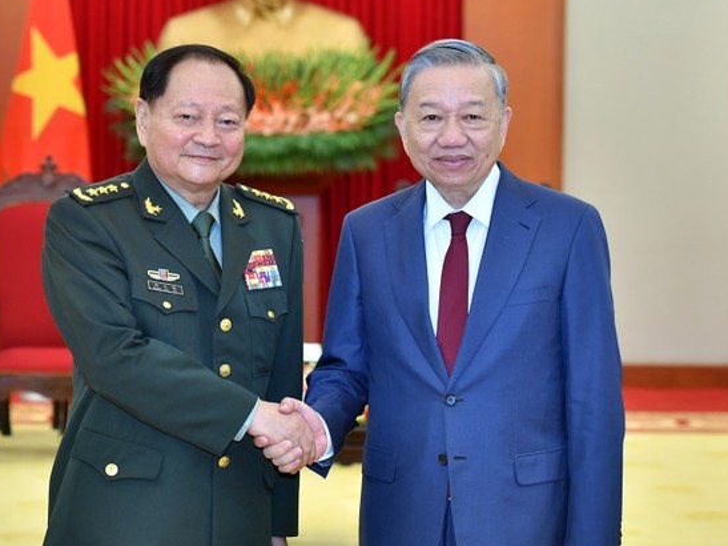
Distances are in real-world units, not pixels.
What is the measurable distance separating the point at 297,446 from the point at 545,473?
418mm

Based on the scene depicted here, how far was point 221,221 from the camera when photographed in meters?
2.42

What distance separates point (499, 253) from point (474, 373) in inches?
8.3

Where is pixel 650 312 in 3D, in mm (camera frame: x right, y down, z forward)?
(1922, 263, 9397)

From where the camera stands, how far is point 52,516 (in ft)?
7.72

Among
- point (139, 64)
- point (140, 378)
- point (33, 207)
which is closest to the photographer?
point (140, 378)

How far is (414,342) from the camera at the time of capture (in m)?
2.37

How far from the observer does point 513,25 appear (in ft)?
29.9

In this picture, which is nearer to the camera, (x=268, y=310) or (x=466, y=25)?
(x=268, y=310)

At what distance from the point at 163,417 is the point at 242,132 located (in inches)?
20.7

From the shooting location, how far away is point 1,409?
705 cm

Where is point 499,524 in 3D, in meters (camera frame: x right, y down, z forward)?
(0.23, 0.42, 2.32)

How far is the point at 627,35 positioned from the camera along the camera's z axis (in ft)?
30.3

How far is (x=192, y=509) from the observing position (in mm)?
2304

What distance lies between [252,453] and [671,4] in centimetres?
750

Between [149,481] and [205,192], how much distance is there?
50cm

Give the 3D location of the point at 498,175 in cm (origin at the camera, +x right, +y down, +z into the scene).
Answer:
(24, -17, 247)

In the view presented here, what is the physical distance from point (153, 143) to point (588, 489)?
3.07ft

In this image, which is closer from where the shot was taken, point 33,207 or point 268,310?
point 268,310

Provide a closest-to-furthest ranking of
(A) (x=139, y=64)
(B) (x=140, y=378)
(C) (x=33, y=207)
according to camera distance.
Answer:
(B) (x=140, y=378) < (C) (x=33, y=207) < (A) (x=139, y=64)

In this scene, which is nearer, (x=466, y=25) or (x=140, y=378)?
(x=140, y=378)

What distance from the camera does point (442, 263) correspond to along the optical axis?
7.99 ft

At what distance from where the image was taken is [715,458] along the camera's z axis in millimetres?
6794
